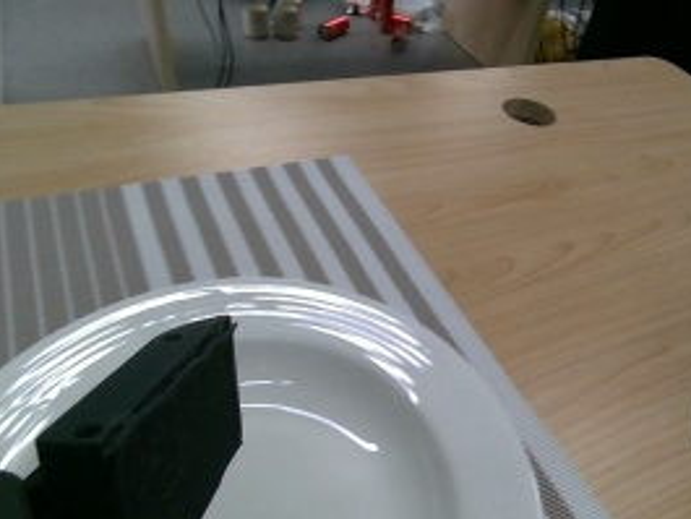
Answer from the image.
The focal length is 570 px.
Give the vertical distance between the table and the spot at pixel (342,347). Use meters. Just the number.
0.03

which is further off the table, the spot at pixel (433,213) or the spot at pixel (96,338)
spot at pixel (96,338)

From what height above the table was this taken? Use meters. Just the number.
0.23

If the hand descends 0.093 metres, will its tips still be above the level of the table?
Yes

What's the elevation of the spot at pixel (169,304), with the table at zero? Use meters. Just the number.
0.04

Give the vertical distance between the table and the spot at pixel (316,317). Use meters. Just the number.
0.03

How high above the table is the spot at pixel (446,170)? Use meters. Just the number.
0.00

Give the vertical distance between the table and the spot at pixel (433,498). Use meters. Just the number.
0.02

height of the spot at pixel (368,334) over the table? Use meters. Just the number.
0.03

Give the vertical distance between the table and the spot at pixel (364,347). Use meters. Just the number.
0.03

